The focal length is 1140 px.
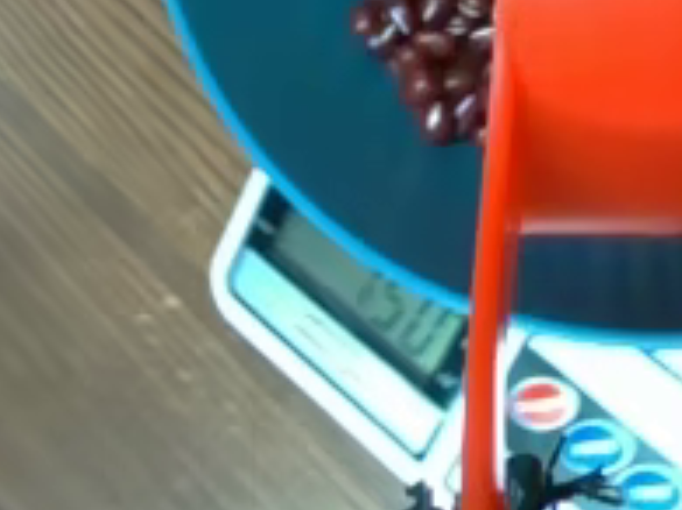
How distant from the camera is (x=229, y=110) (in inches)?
6.83

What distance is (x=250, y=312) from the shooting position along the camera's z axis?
282 millimetres

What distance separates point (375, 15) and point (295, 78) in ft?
0.071

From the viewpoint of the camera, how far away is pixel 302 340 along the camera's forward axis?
0.895ft

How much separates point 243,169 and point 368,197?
0.440 feet

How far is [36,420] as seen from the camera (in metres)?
0.343

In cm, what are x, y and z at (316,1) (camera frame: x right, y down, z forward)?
(-0.4, -4.4, 19.6)

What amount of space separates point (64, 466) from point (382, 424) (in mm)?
116

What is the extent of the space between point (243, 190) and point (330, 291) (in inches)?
1.88

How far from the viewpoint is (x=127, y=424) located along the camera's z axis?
325 millimetres

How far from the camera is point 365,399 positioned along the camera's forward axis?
264 millimetres

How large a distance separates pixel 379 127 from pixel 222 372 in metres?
0.136

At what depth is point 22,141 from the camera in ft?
1.130

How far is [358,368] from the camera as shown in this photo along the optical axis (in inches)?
10.40

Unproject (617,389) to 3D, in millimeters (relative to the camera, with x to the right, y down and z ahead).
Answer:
(56, 27, 225)

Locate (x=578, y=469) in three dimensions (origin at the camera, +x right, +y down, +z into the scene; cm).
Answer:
(4.9, 4.4, 23.4)

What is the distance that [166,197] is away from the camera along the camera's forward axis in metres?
0.315

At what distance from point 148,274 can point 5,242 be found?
0.178 feet
